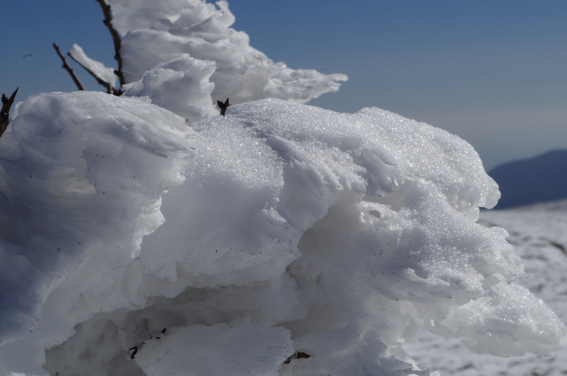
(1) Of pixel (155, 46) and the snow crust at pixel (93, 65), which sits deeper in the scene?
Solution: the snow crust at pixel (93, 65)
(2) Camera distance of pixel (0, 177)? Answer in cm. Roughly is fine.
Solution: approx. 23 cm
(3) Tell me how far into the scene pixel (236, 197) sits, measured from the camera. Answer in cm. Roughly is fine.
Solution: approx. 23 cm
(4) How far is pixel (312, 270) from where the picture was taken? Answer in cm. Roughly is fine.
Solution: approx. 25 cm
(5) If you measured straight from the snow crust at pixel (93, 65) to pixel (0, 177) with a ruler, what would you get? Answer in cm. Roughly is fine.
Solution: approx. 25 cm
